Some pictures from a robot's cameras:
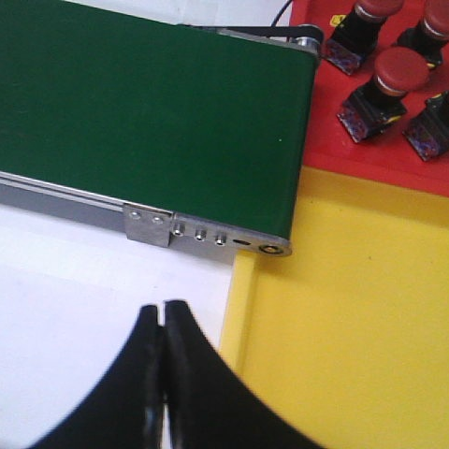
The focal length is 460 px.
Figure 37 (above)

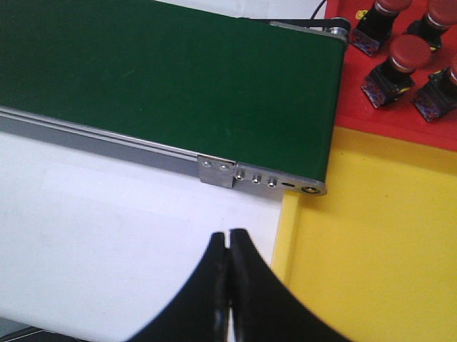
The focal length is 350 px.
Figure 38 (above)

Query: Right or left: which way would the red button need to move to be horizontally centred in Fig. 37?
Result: left
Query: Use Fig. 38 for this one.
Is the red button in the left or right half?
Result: right
